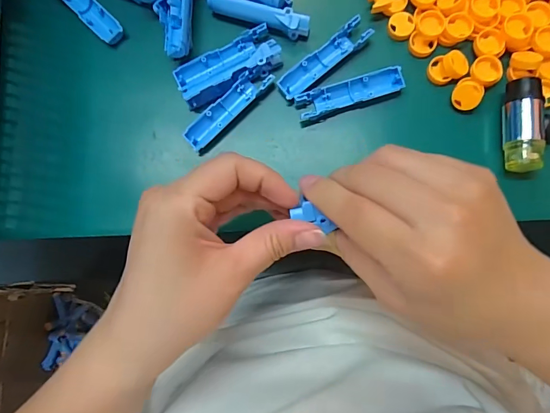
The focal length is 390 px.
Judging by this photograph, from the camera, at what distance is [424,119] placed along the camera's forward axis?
1.010 ft

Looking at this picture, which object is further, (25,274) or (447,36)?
(25,274)

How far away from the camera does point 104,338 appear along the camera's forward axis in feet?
0.651

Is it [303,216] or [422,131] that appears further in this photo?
[422,131]

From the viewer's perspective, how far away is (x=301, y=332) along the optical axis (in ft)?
1.002

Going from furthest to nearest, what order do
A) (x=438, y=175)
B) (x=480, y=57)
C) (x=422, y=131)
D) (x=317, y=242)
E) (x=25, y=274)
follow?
1. (x=25, y=274)
2. (x=422, y=131)
3. (x=480, y=57)
4. (x=317, y=242)
5. (x=438, y=175)

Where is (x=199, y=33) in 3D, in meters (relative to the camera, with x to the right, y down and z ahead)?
(-0.060, -0.136, 0.304)

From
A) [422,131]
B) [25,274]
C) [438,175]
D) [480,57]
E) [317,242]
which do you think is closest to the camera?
[438,175]

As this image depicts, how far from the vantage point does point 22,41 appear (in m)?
0.308

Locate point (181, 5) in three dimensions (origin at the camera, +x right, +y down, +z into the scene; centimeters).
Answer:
(-6.8, -14.6, 27.9)

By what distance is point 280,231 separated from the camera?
206 millimetres

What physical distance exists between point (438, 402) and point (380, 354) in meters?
0.051

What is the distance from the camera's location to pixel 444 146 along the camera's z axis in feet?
1.012

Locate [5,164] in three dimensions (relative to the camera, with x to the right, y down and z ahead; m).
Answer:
(-0.206, -0.032, 0.295)

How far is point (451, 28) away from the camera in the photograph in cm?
28.3

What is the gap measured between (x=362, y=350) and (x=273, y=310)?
8.2 centimetres

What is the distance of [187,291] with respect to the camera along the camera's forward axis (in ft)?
0.598

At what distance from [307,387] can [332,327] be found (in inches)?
2.01

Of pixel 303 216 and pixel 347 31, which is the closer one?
pixel 303 216

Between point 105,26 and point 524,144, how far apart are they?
0.317 m

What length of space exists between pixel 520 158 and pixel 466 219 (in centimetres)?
13.3

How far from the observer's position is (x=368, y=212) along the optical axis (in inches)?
6.99

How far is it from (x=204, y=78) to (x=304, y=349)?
0.727 ft
